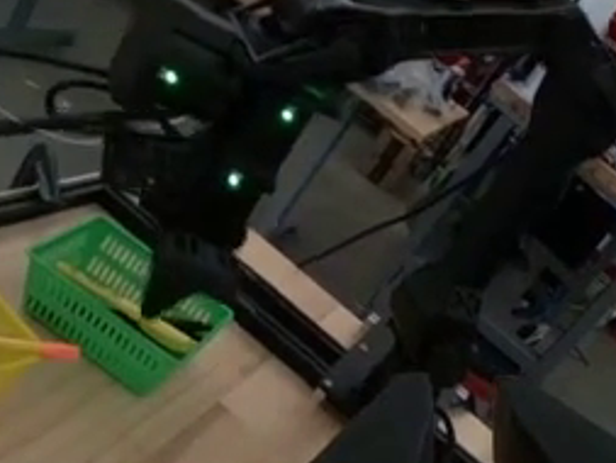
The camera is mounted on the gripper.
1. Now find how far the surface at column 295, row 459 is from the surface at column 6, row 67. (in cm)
257.9 cm.
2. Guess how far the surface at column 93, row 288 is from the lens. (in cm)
68.5 cm.
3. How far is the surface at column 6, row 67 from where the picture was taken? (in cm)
293.2 cm.
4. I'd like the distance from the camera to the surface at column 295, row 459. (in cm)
69.8 cm.
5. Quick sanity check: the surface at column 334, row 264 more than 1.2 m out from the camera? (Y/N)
Y.
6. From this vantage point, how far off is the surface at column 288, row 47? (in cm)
51.8 cm.
